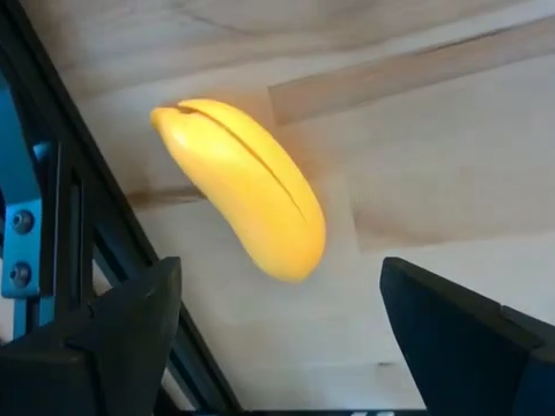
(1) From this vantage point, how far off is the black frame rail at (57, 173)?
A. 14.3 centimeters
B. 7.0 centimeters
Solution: A.
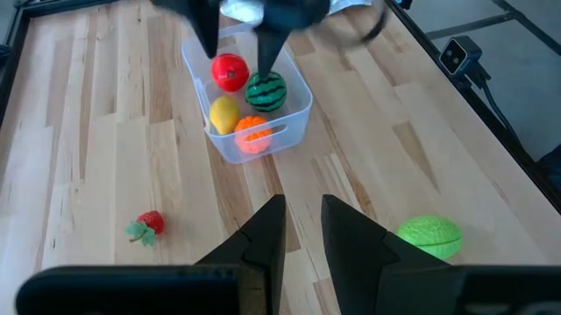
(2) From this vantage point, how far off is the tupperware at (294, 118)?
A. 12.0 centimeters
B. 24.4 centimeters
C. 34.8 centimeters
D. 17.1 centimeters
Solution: C.
